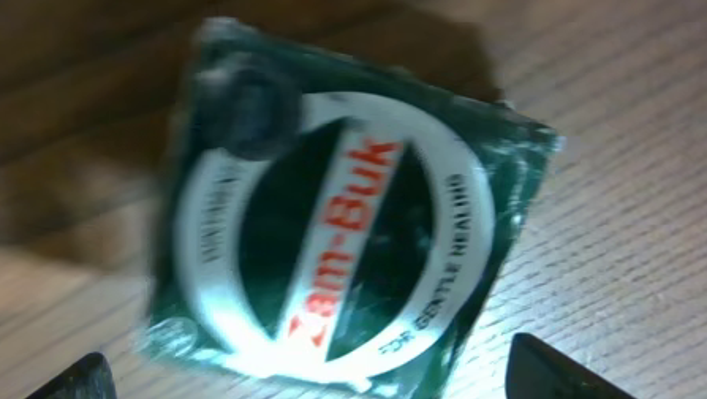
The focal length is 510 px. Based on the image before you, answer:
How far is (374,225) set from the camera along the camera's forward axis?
8.8 cm

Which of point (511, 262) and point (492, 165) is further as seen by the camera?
point (511, 262)

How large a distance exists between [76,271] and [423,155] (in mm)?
81

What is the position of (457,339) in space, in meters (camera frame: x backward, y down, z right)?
(-0.098, 0.026, 0.019)

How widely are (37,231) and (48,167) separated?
0.051 feet

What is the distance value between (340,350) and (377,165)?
0.034 meters

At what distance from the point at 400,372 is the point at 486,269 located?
0.082 feet

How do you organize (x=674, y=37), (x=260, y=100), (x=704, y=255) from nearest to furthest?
(x=260, y=100), (x=674, y=37), (x=704, y=255)

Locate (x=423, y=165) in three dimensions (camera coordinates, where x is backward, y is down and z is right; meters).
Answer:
(-0.086, -0.006, 0.011)

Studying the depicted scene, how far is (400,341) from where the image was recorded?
0.095 m

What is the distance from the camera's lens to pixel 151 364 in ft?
0.401

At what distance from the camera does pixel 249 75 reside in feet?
0.258

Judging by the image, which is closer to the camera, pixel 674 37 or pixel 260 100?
pixel 260 100

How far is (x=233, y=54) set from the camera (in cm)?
7.8

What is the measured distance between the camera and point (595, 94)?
0.382 feet

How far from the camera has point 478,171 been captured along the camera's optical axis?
8.8cm

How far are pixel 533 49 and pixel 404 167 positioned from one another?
0.150 feet

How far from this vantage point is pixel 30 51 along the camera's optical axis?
0.093m

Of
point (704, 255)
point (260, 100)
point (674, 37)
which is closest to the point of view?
point (260, 100)

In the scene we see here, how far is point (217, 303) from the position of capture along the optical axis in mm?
87

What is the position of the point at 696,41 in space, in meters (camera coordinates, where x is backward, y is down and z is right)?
(-0.116, -0.033, 0.072)

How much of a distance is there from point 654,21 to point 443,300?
0.074 metres

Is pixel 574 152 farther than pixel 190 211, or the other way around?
pixel 574 152
